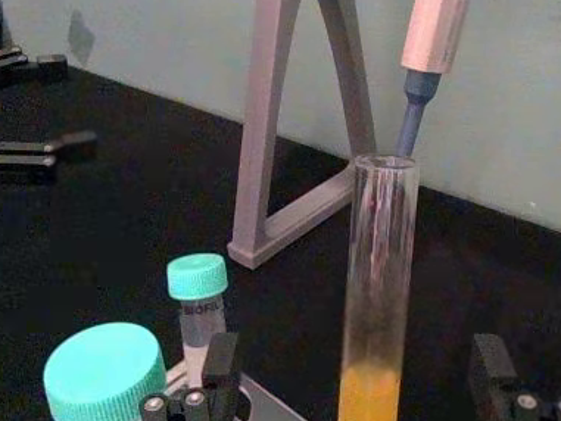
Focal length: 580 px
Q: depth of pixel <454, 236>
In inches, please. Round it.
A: 17
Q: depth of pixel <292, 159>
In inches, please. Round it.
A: 22
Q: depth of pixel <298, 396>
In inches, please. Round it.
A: 13
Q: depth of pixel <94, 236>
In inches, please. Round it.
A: 18
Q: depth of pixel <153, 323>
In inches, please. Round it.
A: 15
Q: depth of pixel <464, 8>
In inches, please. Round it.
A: 10
